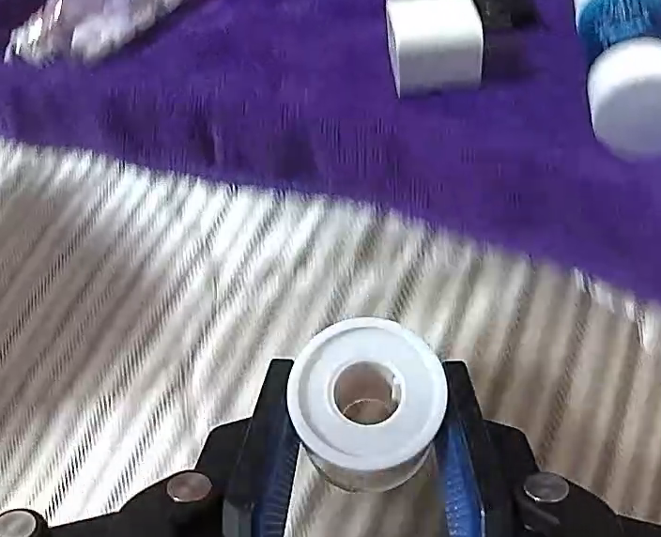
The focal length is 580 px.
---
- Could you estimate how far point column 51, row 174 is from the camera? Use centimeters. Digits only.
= 20.3
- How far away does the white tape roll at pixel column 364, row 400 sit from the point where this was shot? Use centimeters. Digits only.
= 10.8
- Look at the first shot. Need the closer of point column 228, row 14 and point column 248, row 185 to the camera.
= point column 248, row 185
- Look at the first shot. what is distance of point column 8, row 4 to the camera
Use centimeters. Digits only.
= 24.1
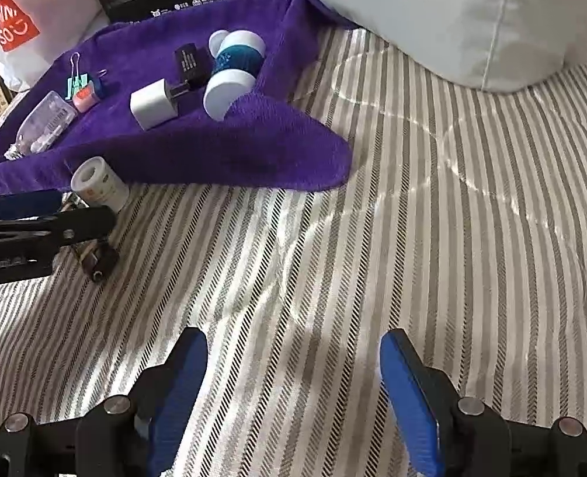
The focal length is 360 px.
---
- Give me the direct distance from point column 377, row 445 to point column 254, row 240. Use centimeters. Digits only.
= 11.3
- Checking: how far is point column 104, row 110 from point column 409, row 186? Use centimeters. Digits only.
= 27.7
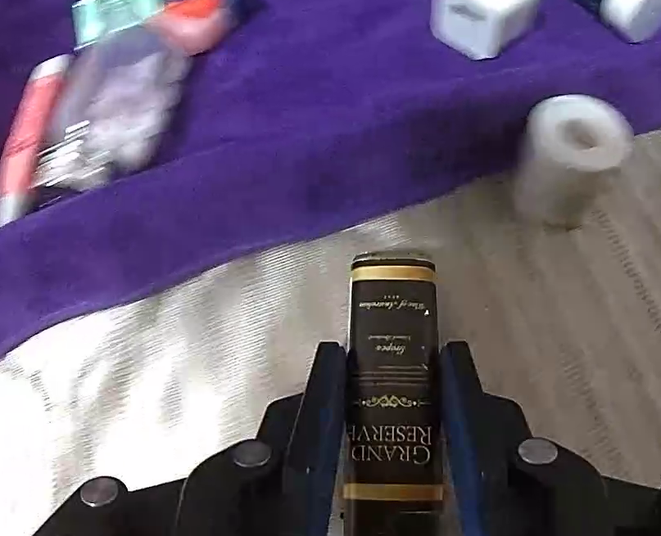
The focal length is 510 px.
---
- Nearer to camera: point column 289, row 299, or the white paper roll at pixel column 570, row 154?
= white paper roll at pixel column 570, row 154
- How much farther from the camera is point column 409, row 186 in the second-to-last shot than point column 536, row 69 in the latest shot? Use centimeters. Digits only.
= 5.0
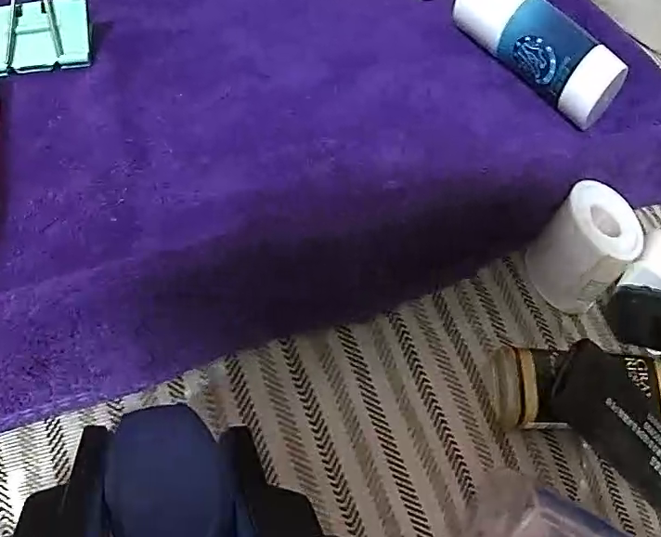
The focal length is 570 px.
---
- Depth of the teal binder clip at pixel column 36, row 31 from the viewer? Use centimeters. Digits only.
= 17.4
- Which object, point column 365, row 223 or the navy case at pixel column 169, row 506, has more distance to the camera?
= point column 365, row 223
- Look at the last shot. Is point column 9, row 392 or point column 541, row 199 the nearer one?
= point column 9, row 392
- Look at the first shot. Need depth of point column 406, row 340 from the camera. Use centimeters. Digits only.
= 10.5
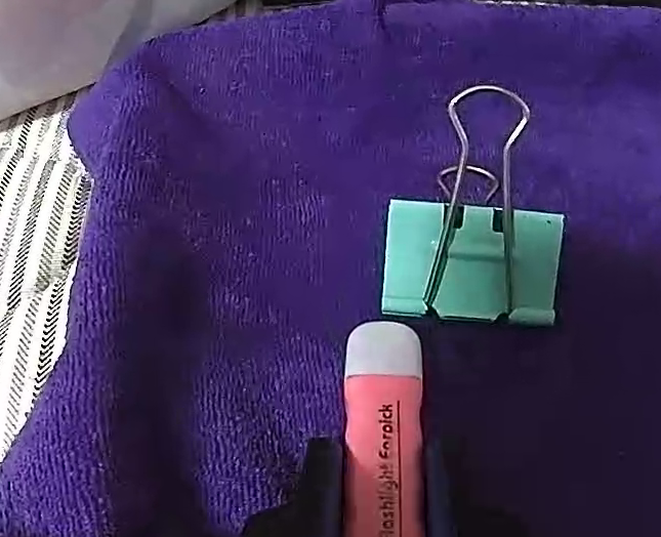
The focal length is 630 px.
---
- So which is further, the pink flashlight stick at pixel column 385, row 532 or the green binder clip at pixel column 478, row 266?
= green binder clip
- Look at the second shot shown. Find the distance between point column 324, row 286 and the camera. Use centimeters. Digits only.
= 15.9
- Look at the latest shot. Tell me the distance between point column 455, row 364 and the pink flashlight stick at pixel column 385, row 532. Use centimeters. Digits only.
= 4.6
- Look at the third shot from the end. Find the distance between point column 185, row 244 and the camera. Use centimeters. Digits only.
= 14.0
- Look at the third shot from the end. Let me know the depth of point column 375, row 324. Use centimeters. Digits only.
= 12.4
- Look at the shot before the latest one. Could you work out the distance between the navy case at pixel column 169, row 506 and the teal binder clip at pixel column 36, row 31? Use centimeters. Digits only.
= 17.3
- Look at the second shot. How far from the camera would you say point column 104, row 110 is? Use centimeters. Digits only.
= 28.8
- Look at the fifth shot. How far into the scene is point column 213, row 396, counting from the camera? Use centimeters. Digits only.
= 12.7
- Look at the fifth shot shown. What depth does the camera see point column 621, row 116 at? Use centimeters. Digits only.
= 18.8
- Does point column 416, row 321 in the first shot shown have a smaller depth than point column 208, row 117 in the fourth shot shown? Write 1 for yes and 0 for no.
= 1
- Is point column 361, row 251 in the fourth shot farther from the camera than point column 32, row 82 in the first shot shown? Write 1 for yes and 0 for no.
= 0
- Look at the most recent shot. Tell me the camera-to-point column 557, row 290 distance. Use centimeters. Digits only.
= 15.1
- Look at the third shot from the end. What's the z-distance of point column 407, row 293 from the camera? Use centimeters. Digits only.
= 12.6
